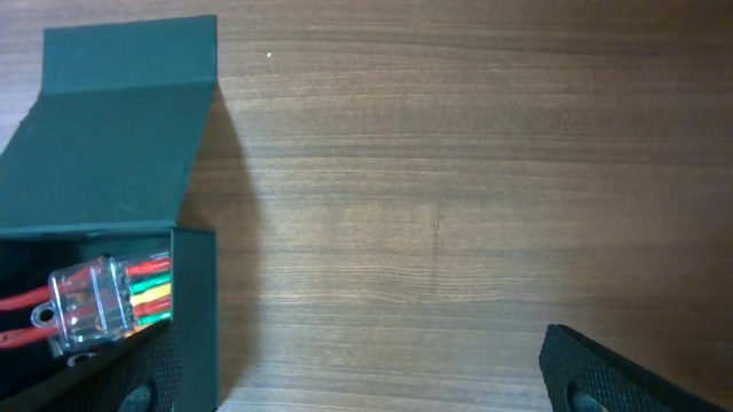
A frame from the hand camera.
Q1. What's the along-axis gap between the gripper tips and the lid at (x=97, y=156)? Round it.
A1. 11 inches

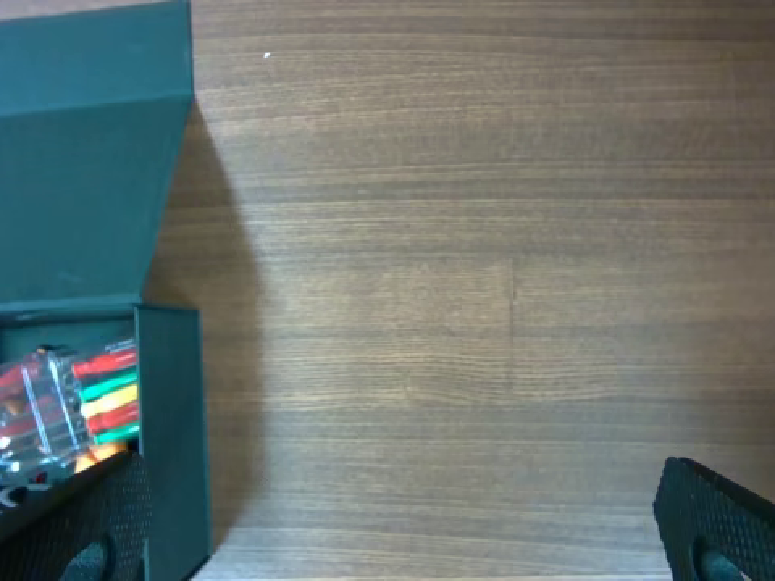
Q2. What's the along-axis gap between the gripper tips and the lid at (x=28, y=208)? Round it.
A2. 11 inches

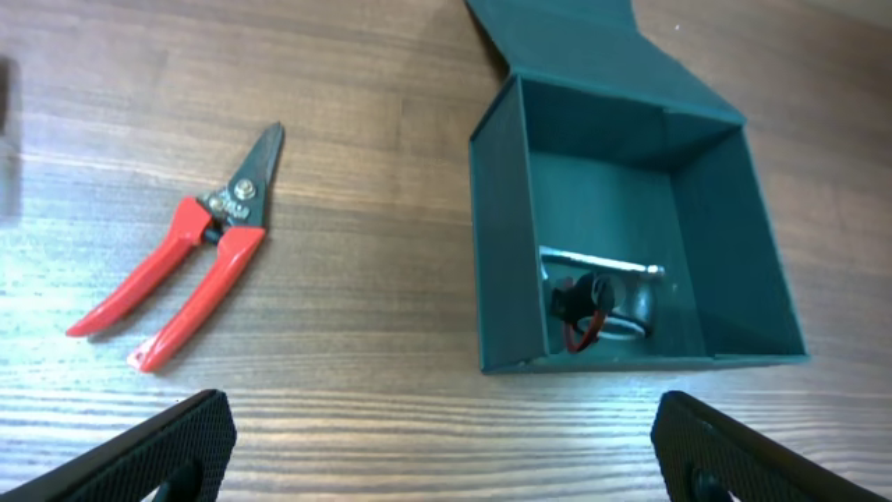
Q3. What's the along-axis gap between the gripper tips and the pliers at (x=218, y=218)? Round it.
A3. 7 inches

